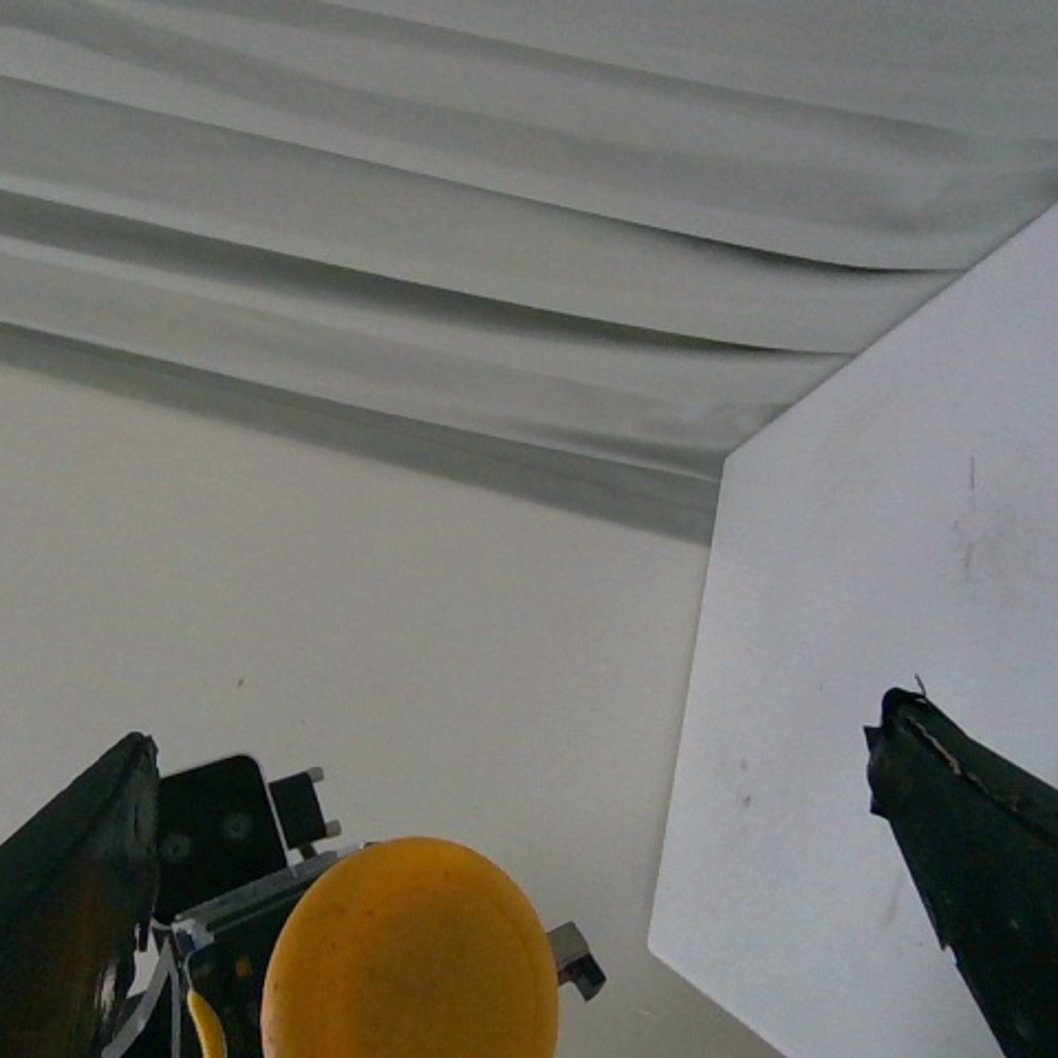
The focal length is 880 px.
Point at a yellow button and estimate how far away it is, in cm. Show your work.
Pixel: (415, 948)
Endpoints: (276, 947), (547, 947)
Size in pixels = 547 - 276 = 271 px
Actual size: about 3.4 cm
Depth = focal length * actual size / size in pixels = 880 * 3.4 / 271 = 11.0 cm
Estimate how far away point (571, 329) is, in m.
0.657
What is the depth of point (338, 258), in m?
0.600
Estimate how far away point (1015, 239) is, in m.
0.490
